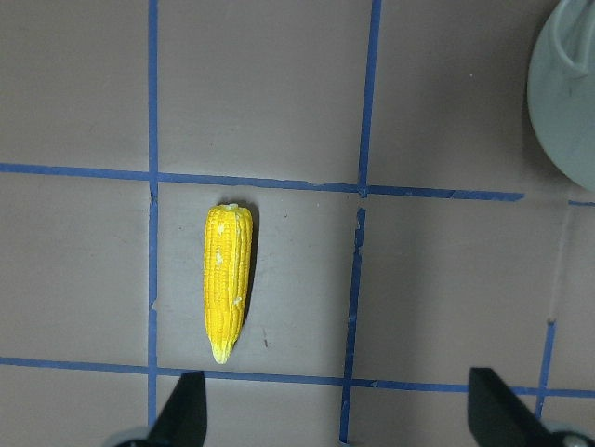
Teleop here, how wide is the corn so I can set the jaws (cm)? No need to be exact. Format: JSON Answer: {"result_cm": 5}
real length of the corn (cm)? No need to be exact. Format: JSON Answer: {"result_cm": 18}
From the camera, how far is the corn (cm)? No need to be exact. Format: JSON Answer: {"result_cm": 44}
